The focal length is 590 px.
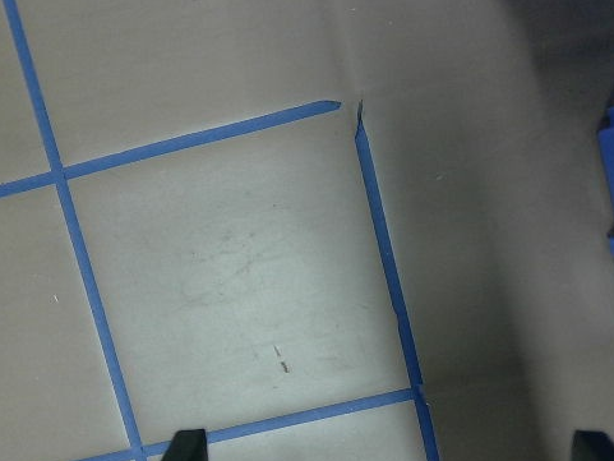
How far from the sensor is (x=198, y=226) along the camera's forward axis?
1.558ft

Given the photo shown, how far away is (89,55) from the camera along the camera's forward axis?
0.471m

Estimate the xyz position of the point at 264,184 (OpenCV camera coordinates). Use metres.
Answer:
(-0.033, -0.036, 0.467)

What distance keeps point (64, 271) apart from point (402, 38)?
325 millimetres

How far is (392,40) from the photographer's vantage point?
449 mm

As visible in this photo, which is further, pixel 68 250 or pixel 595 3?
pixel 68 250

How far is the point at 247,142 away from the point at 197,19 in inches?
3.91

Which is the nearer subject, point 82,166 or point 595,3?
point 595,3

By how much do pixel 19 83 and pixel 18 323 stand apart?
19.4cm

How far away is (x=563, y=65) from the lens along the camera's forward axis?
1.443ft

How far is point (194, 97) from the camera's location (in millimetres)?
467

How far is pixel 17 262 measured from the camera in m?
0.491

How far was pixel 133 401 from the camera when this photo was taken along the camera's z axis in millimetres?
493

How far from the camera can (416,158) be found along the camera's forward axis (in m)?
0.455

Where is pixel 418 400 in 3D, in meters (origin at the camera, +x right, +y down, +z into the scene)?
(0.090, 0.138, 0.471)

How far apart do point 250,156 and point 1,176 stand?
20.2 centimetres

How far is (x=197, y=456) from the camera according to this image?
0.131 m

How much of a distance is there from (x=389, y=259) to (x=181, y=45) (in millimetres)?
231

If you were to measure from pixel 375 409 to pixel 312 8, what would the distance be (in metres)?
0.318

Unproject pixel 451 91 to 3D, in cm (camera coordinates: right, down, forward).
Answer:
(10.9, -10.5, 44.9)
